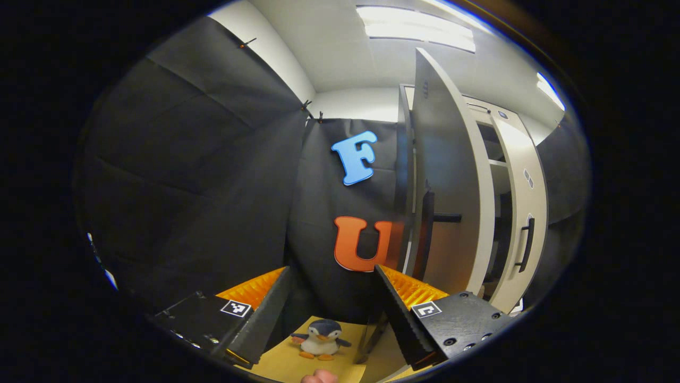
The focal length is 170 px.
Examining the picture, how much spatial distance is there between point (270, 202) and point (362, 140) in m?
0.578

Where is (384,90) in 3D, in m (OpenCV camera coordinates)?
(0.523, -1.336, 1.568)

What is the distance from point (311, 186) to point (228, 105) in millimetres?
544

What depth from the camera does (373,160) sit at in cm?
82.1

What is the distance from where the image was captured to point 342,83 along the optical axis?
164.9 cm

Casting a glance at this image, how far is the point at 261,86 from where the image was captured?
0.524m

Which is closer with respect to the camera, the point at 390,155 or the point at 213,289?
the point at 213,289

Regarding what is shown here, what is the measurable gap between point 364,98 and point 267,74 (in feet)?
4.523

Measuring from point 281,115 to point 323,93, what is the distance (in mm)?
1456

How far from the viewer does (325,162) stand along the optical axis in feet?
2.772

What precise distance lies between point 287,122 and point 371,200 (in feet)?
1.939

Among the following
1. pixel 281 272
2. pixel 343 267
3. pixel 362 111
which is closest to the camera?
pixel 281 272

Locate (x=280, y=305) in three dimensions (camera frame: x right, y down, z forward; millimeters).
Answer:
(-43, 94, 96)

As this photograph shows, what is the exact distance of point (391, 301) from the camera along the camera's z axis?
3.44 inches

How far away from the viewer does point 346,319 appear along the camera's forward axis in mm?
615

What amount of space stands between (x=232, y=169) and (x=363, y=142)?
0.647 m

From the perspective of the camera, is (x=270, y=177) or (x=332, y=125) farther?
(x=332, y=125)

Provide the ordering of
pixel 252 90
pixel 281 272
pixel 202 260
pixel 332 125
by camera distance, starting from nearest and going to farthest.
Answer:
pixel 281 272 → pixel 202 260 → pixel 252 90 → pixel 332 125

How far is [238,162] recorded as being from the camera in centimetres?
51.4

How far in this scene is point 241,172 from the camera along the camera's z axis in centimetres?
53.1

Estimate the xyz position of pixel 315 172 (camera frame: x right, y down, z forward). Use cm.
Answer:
(-11.2, -11.5, 82.0)

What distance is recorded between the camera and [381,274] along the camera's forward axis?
0.125m

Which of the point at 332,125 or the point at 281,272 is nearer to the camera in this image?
the point at 281,272
